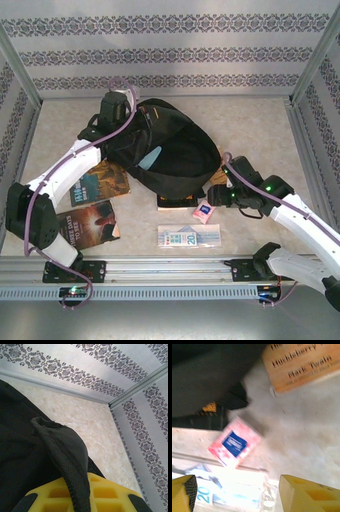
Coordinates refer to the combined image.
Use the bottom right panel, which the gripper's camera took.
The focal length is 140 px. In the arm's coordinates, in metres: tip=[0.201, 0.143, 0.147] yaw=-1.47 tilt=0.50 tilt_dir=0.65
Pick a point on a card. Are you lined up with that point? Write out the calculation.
Card: at (235, 442)
Going straight down, the gripper lands at: (260, 448)
Offset right in the picture ≈ -0.034 m
Offset up in the picture ≈ 0.012 m
Picture right, in the arm's axes = (cos(yaw), sin(yaw)) = (cos(-1.47), sin(-1.47)) = (0.101, -0.995)
Picture up, in the arm's axes = (-sin(yaw), cos(yaw)) = (0.995, 0.101)
Move = offset right * picture right + offset up * picture up = -0.034 * (0.101, -0.995) + 0.012 * (0.995, 0.101) = (0.009, 0.035) m
New position = tip + move = (0.201, 0.143) + (0.009, 0.035) = (0.210, 0.178) m
Length of the move = sqrt(0.009^2 + 0.035^2) = 0.036 m
Lined up (within 0.02 m)? 0.036 >= 0.02, so no
